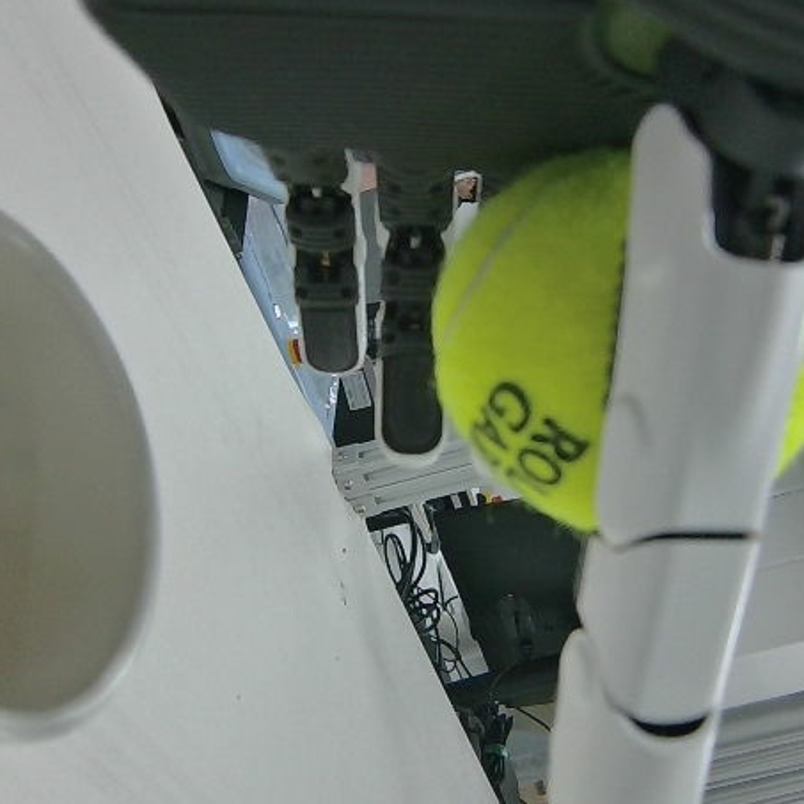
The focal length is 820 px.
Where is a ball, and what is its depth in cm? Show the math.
Location: (528, 293)
Edges: (506, 483), (542, 166)
Size in pixels = √((542 - 506)² + (483 - 166)²) = 319 px
Actual size ≈ 4.0 cm
Distance from the camera = focal length · actual size / size in pixels = 820 · 4.0 / 319 = 10.3 cm
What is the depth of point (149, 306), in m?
0.427
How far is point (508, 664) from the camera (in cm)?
122.5
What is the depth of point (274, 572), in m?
0.499
